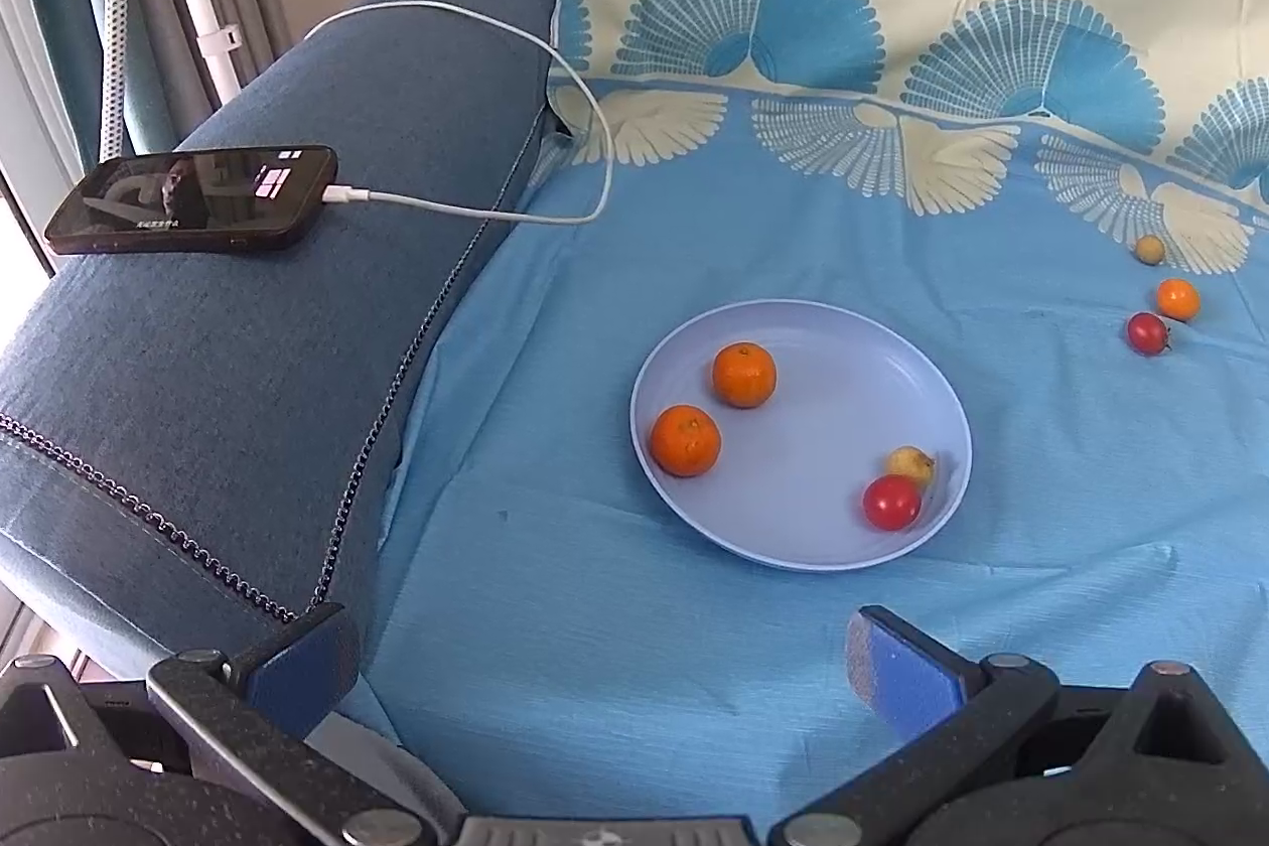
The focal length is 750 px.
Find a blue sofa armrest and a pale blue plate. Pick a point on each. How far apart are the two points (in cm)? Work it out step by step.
Blue sofa armrest: at (227, 383), depth ≈ 29.0 cm
Pale blue plate: at (821, 383), depth ≈ 44.2 cm
Difference across the image ≈ 29.2 cm
Depth difference = 44.2 - 29.0 = 15.2 cm
Straight-line distance = √(difference across the image² + depth difference²) = √(29.2² + 15.2²) = 32.9 cm
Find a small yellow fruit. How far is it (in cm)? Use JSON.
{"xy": [911, 463], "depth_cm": 38.2}
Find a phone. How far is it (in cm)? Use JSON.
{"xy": [193, 198], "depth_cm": 32.1}
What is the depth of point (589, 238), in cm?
55.0
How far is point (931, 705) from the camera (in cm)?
10.4
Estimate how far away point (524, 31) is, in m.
0.56
